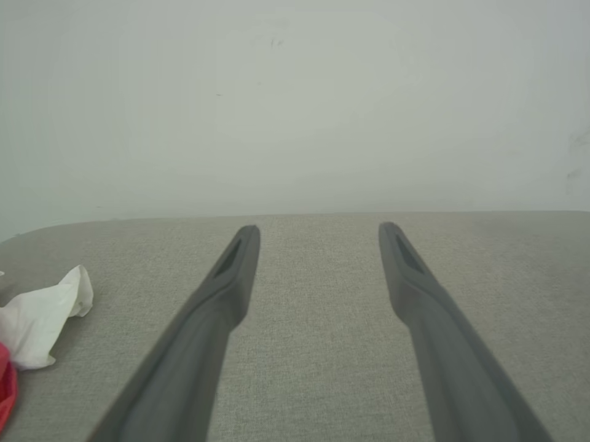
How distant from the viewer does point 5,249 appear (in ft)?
1.365

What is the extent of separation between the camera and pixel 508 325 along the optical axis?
265 mm

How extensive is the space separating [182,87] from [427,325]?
1.986ft

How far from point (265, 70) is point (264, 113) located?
0.253ft

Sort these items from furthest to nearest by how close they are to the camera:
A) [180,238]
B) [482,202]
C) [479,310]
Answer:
1. [482,202]
2. [180,238]
3. [479,310]

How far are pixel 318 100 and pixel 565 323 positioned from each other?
0.507m

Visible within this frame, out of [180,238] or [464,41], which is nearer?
[180,238]

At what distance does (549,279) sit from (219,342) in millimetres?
404

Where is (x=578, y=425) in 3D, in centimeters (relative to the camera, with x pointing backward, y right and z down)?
(-19.0, 20.7, 15.2)

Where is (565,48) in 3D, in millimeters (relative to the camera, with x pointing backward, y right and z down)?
(-529, 560, -361)

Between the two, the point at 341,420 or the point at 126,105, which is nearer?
the point at 341,420

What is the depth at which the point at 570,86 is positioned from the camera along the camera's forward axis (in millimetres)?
563

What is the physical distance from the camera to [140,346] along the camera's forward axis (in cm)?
26.3

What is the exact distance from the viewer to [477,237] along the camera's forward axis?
0.407 m

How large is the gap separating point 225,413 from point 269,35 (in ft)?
1.808

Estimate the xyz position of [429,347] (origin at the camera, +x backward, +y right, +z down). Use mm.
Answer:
(-63, 29, 28)

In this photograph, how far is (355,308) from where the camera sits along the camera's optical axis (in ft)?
0.955

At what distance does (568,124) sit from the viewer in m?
0.602

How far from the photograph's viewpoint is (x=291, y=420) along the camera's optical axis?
209 millimetres

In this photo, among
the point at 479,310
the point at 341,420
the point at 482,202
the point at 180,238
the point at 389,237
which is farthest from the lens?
the point at 482,202

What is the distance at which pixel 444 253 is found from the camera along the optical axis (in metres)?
0.371

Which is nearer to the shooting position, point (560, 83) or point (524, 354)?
point (524, 354)

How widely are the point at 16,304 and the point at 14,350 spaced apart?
4.8 cm
